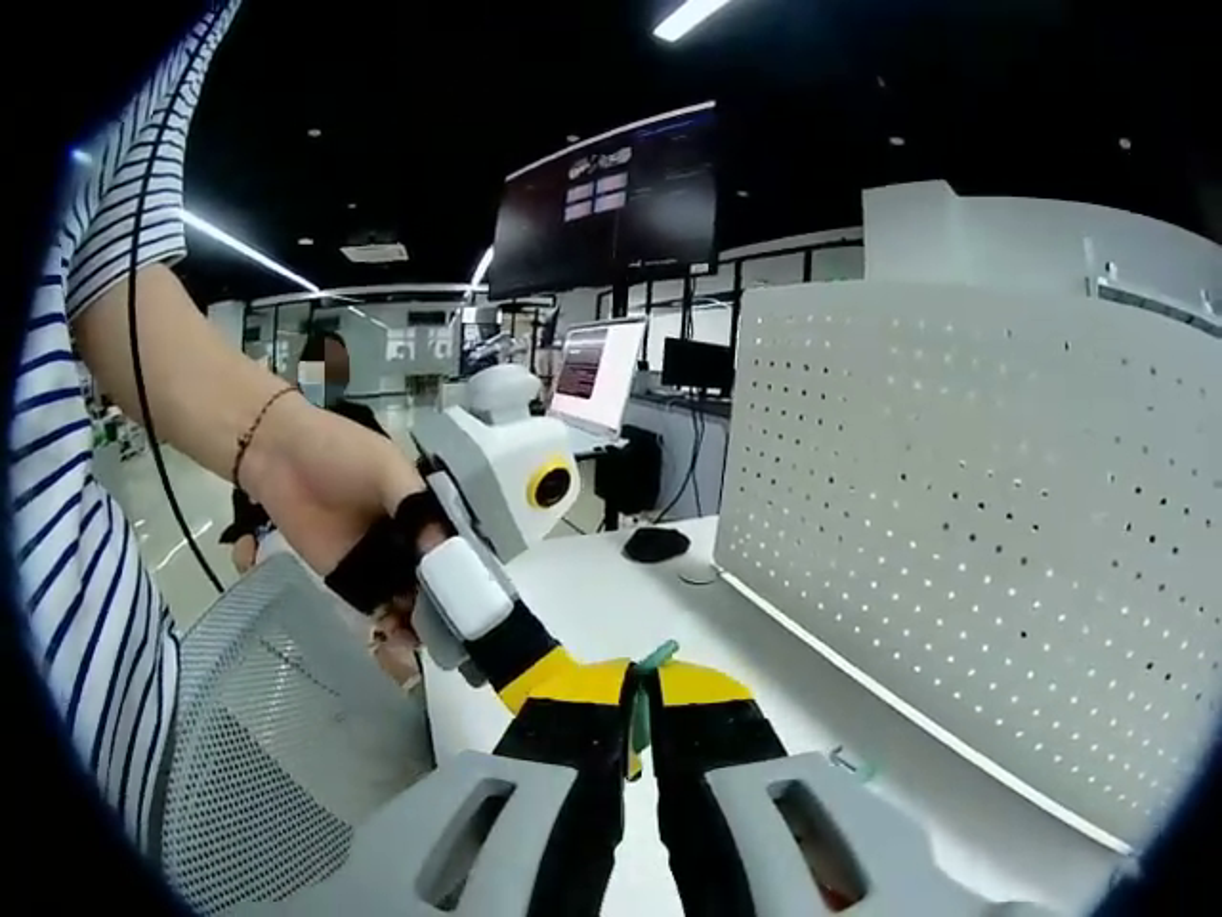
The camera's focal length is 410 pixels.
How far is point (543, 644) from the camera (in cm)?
12.3
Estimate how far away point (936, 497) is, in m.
0.26
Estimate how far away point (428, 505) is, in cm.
14.3
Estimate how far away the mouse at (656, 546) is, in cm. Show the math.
Real span ≈ 9.7 cm
Edges: (623, 546), (688, 546)
Span in the image = 688 − 623 = 65 px
Depth = focal length × real span / span in the image = 410 × 9.7 / 65 = 61.2 cm
